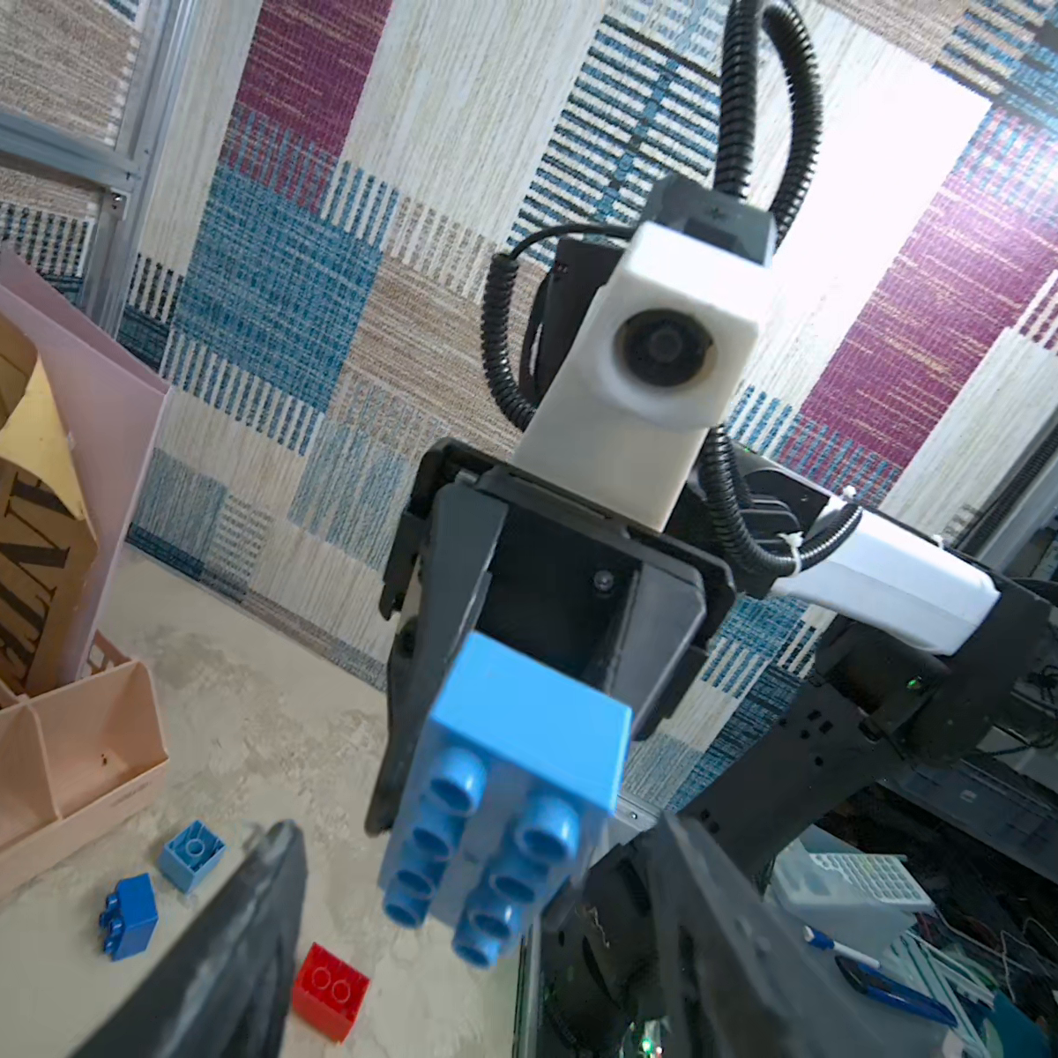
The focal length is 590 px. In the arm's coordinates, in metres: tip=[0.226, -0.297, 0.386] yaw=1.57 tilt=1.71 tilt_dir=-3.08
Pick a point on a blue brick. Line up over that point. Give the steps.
Blue brick: at (192, 853)
Spot straight below the gripper: below the image
Error right in the image ≈ -0.088 m
Error up in the image ≈ 0.263 m
Image right, in the arm's axes = (cos(yaw), sin(yaw)) = (cos(1.57), sin(1.57)) = (0.001, 1.000)
Image up, in the arm's axes = (-sin(yaw), cos(yaw)) = (-1.000, 0.001)
Move = error right × image right + error up × image up = -0.088 × (0.001, 1.000) + 0.263 × (-1.000, 0.001) = (-0.263, -0.088) m
Goal = tip + move = (0.226, -0.297) + (-0.263, -0.088) = (-0.037, -0.385) m
Distance to move = √((-0.263)² + (-0.088)²) = 0.277 m
Lined up before moving (within 0.02 m)? 0.277 ≥ 0.02, so no
